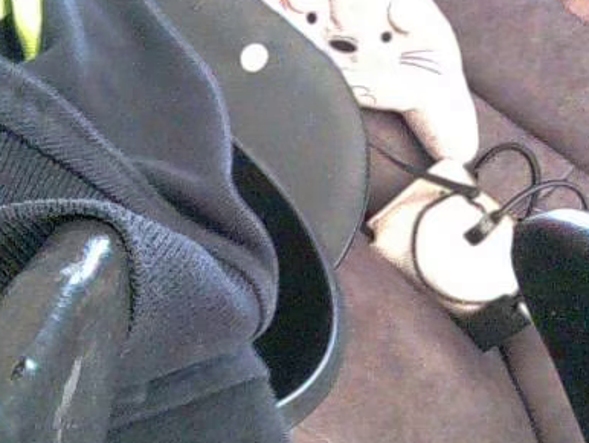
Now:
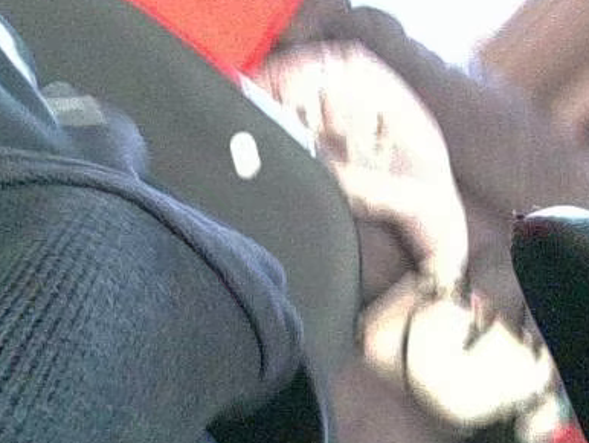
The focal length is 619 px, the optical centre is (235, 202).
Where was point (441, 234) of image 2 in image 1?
[450, 131]
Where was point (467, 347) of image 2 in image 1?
[474, 242]
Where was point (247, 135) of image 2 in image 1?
[255, 38]
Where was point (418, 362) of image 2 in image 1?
[426, 254]
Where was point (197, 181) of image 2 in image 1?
hidden
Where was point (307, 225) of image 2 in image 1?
[315, 122]
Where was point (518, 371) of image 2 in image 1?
hidden
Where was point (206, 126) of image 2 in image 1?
[215, 28]
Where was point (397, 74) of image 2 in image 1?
out of view
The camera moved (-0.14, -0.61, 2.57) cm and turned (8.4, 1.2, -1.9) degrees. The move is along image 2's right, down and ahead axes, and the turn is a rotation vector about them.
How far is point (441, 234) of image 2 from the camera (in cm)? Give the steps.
In image 1: (450, 131)
Lens distortion: small
Corrected for the turn = (450, 131) rotated by (-8.4, -1.2, 1.9) degrees = (435, 229)
Shift in x = 435 - 441 = -6 px, too small to triangulate
Estimated depth: about 96.7 cm
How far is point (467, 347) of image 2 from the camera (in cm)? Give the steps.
In image 1: (474, 242)
Lens distortion: small
Corrected for the turn = (474, 242) rotated by (-8.4, -1.2, 1.9) degrees = (461, 342)
Shift in x = 461 - 467 = -6 px, too small to triangulate
Estimated depth: about 87.8 cm
